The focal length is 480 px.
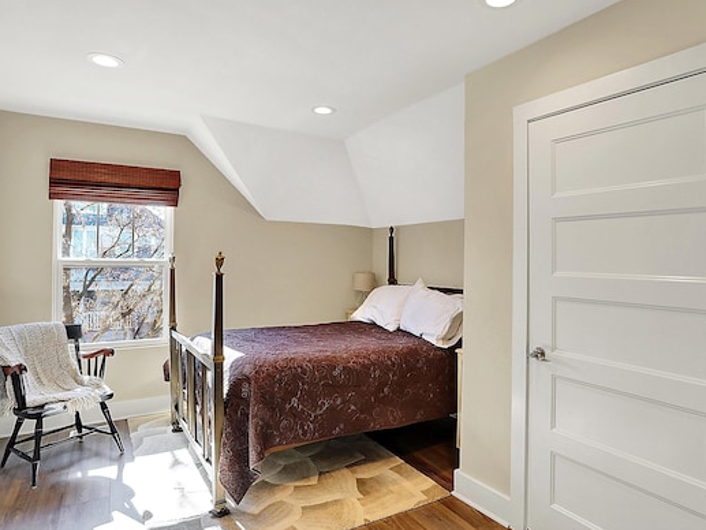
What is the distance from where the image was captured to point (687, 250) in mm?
1647

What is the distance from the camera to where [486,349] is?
2.51 metres

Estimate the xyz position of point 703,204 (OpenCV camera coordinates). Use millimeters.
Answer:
(1229, -213, 1592)

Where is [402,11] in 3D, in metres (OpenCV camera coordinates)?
(0.21, -1.08, 2.03)

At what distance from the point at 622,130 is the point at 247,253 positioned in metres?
3.40

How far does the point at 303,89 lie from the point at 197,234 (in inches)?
72.8

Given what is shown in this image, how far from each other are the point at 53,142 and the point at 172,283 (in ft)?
4.53

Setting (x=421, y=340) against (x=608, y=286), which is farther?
(x=421, y=340)

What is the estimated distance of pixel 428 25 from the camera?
2134 mm

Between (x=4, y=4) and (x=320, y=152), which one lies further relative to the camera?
(x=320, y=152)

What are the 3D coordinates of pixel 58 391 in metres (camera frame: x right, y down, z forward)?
(-1.92, 0.82, 3.26)

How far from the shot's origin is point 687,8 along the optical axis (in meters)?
1.65

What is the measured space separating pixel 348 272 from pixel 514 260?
294cm

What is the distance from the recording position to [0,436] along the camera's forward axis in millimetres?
3619

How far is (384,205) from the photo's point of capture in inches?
177

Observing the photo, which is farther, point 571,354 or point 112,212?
point 112,212

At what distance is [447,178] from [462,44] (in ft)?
4.38

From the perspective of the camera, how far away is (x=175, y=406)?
3738mm

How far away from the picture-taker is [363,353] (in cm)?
311

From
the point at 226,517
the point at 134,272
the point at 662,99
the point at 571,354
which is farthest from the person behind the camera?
the point at 134,272

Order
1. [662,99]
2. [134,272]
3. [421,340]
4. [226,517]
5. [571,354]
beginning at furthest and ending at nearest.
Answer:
1. [134,272]
2. [421,340]
3. [226,517]
4. [571,354]
5. [662,99]

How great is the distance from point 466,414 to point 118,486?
2.04 m

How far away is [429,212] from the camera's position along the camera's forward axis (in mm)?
4019
